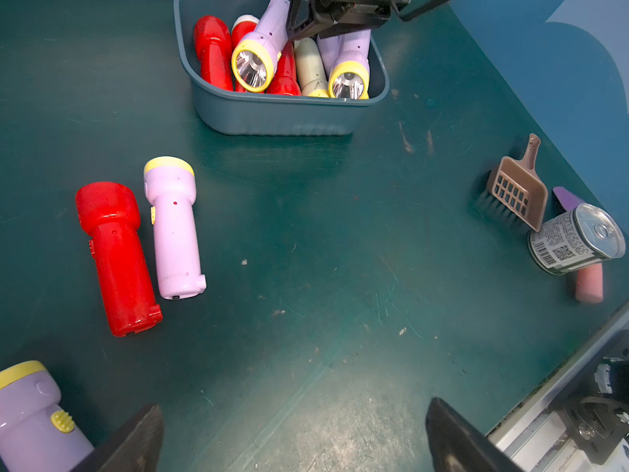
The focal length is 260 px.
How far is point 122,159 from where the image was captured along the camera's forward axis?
259 millimetres

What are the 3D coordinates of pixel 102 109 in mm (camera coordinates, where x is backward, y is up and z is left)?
(-270, 127, 228)

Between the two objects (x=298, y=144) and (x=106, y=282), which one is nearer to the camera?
(x=106, y=282)

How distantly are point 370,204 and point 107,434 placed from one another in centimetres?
32.8

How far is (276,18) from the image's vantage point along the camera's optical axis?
0.974 feet

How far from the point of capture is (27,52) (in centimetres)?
26.6

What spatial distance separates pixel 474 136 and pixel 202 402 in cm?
51.1

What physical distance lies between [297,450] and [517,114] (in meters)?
0.620

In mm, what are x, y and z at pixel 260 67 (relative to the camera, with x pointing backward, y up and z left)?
(-286, 170, 60)

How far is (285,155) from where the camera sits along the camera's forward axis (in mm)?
324

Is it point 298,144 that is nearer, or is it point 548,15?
point 298,144

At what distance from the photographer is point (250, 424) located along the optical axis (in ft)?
0.710

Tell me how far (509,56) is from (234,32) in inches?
20.69

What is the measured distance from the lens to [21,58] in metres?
0.261

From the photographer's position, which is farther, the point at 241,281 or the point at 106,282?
the point at 241,281

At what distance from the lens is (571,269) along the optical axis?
0.379 m

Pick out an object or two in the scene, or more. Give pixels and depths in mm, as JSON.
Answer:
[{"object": "can", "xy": [574, 241], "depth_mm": 353}, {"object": "red flashlight", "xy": [116, 257], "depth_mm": 196}, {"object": "dark green tabletop", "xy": [328, 253], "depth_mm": 297}, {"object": "brown scoop", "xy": [519, 196], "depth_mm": 420}, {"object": "blue-grey storage box", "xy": [278, 116], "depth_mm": 298}]

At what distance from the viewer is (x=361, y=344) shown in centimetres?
27.3
